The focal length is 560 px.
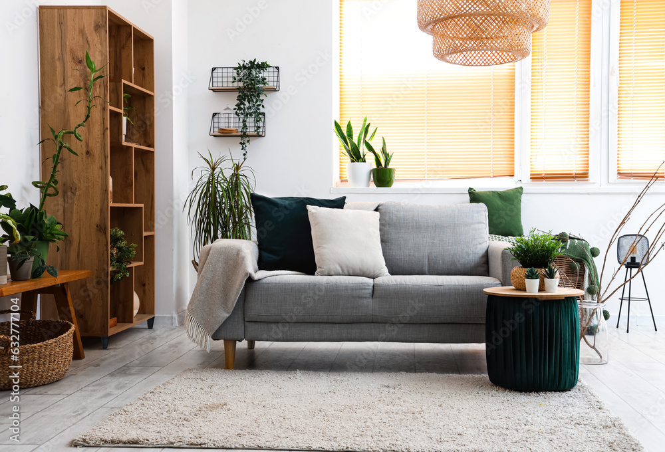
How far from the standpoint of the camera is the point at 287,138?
4.35m

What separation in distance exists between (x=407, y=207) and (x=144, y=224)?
73.2 inches

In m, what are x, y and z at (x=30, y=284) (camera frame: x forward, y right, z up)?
(2.63, -1.41, -0.27)

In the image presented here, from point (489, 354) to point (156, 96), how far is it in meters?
2.91

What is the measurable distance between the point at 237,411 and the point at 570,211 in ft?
10.1

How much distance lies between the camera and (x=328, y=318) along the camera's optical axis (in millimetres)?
2727

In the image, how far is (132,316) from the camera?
3.63 meters

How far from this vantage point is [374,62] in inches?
179

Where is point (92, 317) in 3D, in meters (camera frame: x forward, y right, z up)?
(3.30, -1.41, -0.54)

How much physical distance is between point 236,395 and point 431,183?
2714mm

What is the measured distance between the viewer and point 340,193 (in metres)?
4.33

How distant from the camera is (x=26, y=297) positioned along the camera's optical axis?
2.90 m

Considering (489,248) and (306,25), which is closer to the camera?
(489,248)

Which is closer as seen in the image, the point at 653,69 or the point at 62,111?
the point at 62,111

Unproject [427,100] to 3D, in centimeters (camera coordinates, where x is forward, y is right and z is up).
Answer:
(450, 76, 101)

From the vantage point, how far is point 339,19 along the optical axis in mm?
4578

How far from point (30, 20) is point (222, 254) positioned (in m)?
1.82

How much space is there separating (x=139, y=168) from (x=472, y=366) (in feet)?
8.51

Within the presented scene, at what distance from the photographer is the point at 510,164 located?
4453mm

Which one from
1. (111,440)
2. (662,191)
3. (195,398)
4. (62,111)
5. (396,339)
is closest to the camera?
(111,440)

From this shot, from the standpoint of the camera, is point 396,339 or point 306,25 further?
point 306,25

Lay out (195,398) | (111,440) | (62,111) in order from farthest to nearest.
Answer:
(62,111) → (195,398) → (111,440)

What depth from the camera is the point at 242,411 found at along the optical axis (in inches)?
83.6
